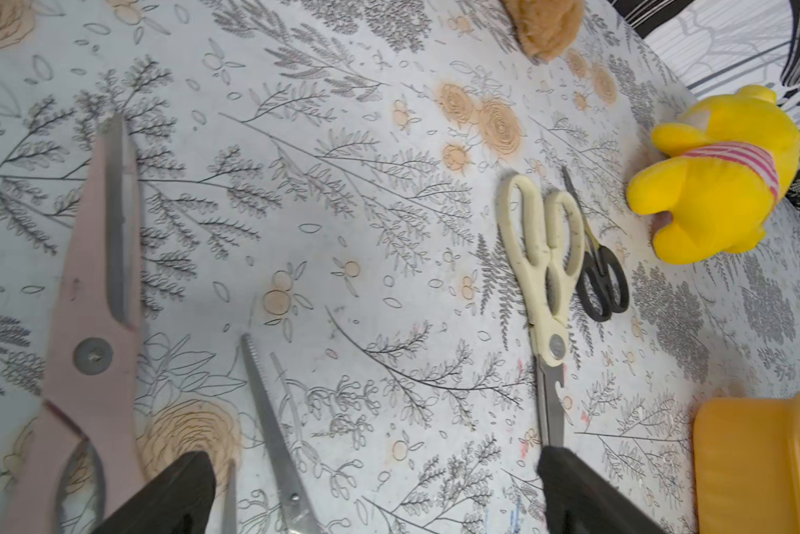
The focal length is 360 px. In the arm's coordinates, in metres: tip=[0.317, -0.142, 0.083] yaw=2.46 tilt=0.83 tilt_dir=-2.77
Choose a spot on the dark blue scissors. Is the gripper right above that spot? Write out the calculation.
Dark blue scissors: at (602, 273)
Spot straight below the gripper: (288, 419)
Offset right in the image ≈ 0.244 m
Offset up in the image ≈ 0.083 m
Image right, in the arm's axes = (cos(yaw), sin(yaw)) = (cos(2.46), sin(2.46)) = (-0.777, 0.630)
Image up, in the arm's axes = (-sin(yaw), cos(yaw)) = (-0.630, -0.777)
Move = offset right × image right + offset up × image up = 0.244 × (-0.777, 0.630) + 0.083 × (-0.630, -0.777) = (-0.242, 0.089) m
Target = tip + move = (0.317, -0.142) + (-0.242, 0.089) = (0.075, -0.053) m
Distance to move = √((-0.242)² + 0.089²) = 0.258 m
Lined up (within 0.02 m)? 0.258 ≥ 0.02, so no
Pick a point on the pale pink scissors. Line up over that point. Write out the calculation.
Pale pink scissors: at (87, 391)
Spot straight below the gripper: (288, 419)
Offset right in the image ≈ -0.073 m
Offset up in the image ≈ 0.015 m
Image right, in the arm's axes = (cos(yaw), sin(yaw)) = (cos(2.46), sin(2.46)) = (-0.777, 0.630)
Image up, in the arm's axes = (-sin(yaw), cos(yaw)) = (-0.630, -0.777)
Move = offset right × image right + offset up × image up = -0.073 × (-0.777, 0.630) + 0.015 × (-0.630, -0.777) = (0.047, -0.058) m
Target = tip + move = (0.317, -0.142) + (0.047, -0.058) = (0.364, -0.200) m
Distance to move = √(0.047² + (-0.058)²) = 0.075 m
Lined up to begin with (within 0.02 m)? 0.075 ≥ 0.02, so no
